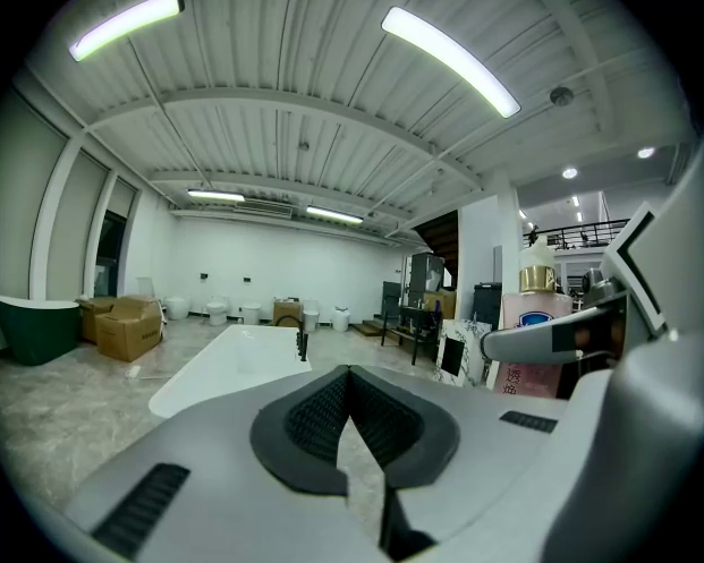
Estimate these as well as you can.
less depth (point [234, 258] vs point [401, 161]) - Point [401, 161].
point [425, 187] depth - 2.4 m.
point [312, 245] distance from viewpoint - 4.1 m.
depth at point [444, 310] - 2.3 m.
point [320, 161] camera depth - 2.1 m.
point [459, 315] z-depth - 2.3 m.
